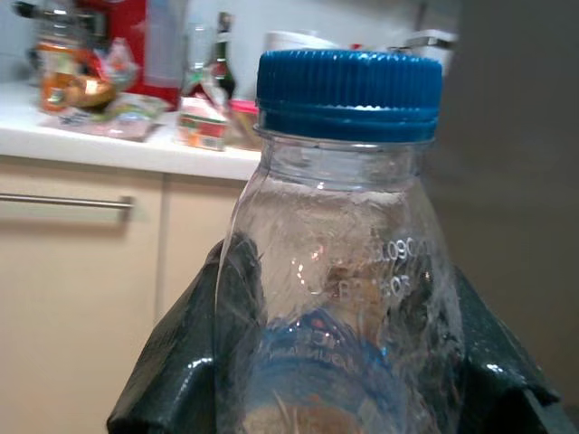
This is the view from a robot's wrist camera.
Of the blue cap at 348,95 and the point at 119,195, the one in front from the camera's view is the blue cap at 348,95.
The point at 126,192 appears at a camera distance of 20.3 inches.
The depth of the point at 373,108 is 2.4 inches.
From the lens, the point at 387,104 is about 2.4 inches away.
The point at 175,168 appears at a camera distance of 20.1 inches.
